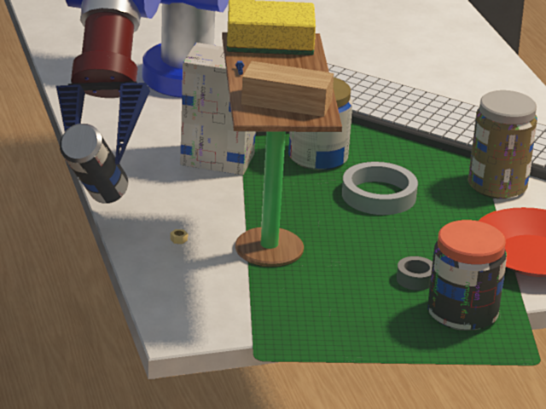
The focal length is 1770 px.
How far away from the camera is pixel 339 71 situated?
103.49 inches

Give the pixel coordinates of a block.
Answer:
[287, 89]

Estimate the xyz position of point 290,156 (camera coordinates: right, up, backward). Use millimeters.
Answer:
(24, 66, -2413)

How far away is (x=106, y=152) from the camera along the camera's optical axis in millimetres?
2160

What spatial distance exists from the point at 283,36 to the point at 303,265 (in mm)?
285

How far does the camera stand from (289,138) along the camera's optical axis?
2411mm

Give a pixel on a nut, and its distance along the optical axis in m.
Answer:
(178, 236), 2.216 m

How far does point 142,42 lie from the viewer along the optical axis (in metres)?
2.72

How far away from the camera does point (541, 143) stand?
246.4 cm

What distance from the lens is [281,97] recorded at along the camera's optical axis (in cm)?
201.5

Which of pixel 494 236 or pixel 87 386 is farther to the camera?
pixel 87 386

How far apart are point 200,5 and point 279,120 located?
0.55 m

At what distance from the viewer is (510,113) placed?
90.31 inches

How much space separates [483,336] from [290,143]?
0.46 meters

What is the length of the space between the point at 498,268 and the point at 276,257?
11.46 inches

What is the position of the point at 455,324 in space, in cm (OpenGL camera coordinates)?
(21.3, -14.0, -207.6)

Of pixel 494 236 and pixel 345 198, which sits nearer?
pixel 494 236

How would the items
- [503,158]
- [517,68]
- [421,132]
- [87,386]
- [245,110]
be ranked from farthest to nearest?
1. [87,386]
2. [517,68]
3. [421,132]
4. [503,158]
5. [245,110]

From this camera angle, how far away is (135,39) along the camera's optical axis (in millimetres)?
2726
